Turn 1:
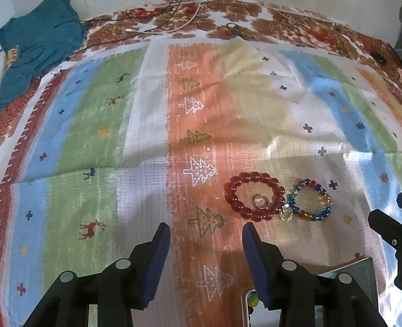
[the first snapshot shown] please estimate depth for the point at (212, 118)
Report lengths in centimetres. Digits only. 30.6
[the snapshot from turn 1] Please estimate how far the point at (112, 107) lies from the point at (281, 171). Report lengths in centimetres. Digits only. 29.6
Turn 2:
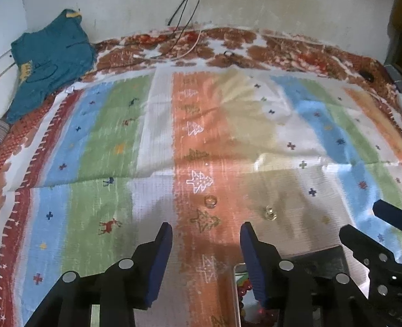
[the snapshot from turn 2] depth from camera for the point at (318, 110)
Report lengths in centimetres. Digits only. 45.6
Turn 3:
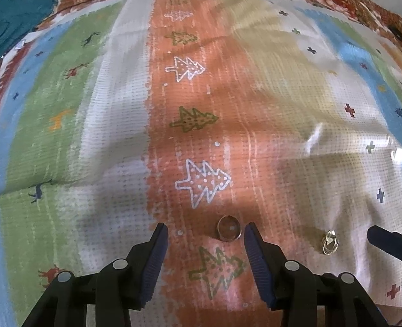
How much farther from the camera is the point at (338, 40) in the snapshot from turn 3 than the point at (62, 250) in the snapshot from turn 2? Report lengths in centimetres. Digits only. 3.6
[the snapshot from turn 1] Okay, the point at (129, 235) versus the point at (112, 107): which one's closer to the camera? point at (129, 235)
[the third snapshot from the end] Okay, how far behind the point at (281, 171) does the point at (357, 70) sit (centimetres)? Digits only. 23.1
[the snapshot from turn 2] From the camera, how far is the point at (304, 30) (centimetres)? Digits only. 73.5
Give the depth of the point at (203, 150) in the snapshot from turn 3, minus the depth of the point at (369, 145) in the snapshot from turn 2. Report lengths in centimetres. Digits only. -23.8
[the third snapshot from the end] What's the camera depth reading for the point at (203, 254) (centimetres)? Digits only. 19.1
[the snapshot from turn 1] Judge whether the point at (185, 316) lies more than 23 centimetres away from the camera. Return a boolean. False
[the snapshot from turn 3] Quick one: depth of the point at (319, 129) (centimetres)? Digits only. 16.0
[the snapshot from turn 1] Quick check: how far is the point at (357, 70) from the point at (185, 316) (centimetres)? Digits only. 83.3
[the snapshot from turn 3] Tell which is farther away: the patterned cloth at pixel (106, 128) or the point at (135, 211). patterned cloth at pixel (106, 128)
